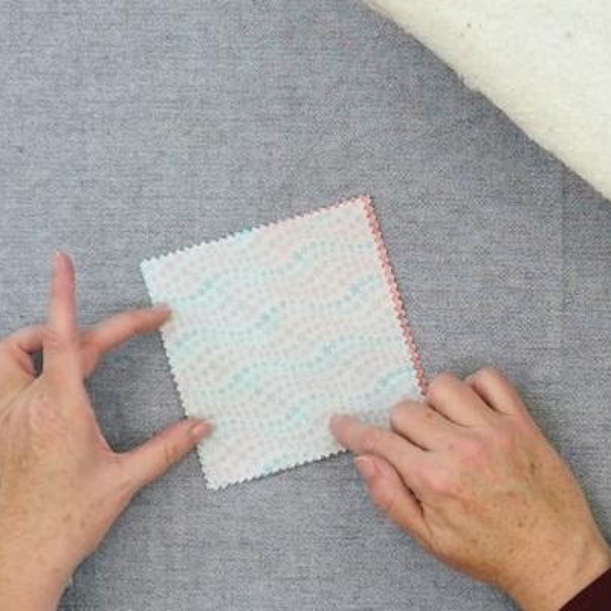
nearer of the spot at (252, 326) and the spot at (486, 25):
spot at (486, 25)
the pinked edge fabric located at (388, 284) distance to camera (cm):
83.7
range the pinked edge fabric located at (388, 284) to the spot at (384, 87) (cm):
11.0
